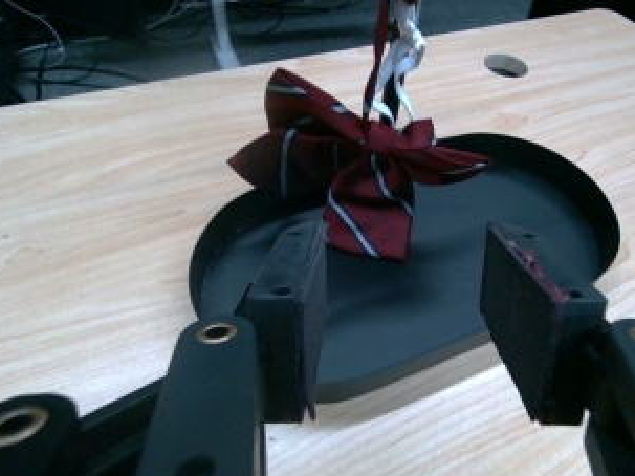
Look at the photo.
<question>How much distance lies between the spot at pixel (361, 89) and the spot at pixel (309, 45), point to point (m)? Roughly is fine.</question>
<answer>1.49 m.</answer>
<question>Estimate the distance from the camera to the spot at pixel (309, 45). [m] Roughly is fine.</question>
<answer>1.80 m.</answer>
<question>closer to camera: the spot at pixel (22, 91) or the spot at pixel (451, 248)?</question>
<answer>The spot at pixel (451, 248).</answer>
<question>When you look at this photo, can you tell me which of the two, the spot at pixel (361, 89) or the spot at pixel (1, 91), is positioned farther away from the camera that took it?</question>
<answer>The spot at pixel (1, 91).</answer>
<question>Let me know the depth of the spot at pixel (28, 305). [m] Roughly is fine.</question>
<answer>0.29 m.</answer>
